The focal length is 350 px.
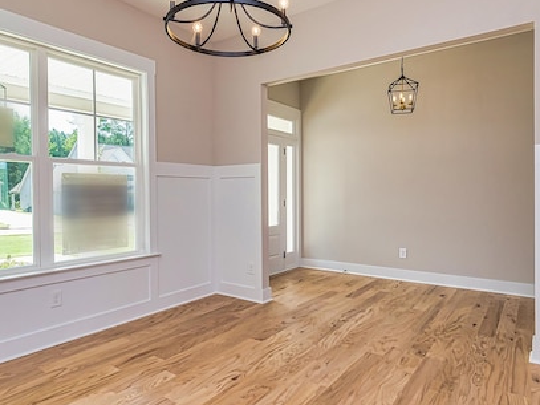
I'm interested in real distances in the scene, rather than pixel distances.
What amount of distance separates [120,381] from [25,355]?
3.13 ft

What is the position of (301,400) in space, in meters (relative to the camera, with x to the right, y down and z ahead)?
(0.19, 1.18, 2.11)

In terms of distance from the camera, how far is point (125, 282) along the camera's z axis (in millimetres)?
3493

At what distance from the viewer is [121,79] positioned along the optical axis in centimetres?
360

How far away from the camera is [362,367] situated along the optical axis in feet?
8.23

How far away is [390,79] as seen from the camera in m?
4.98

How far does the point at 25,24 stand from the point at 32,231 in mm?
1642

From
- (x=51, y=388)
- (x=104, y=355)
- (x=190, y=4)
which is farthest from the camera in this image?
(x=104, y=355)

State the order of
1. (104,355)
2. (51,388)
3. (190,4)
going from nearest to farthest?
(190,4) < (51,388) < (104,355)

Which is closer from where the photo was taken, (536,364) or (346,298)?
(536,364)

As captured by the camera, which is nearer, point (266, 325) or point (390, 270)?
point (266, 325)

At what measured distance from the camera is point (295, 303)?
3.99 meters

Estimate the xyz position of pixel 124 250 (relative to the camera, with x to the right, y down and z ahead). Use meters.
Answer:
(-1.48, 0.48, 3.62)

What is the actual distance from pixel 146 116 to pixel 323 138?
9.52ft

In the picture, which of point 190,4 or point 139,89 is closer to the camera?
point 190,4

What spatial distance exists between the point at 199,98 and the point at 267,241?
191 centimetres

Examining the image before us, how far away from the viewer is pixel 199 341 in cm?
299

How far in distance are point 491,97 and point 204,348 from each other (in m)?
4.29

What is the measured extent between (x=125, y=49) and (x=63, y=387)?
295 cm

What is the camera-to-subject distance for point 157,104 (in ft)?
12.5

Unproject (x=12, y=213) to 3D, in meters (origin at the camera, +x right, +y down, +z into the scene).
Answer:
(-2.04, 0.08, 2.85)

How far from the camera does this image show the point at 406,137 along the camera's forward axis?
4.89 m

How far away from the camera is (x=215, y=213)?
14.7ft
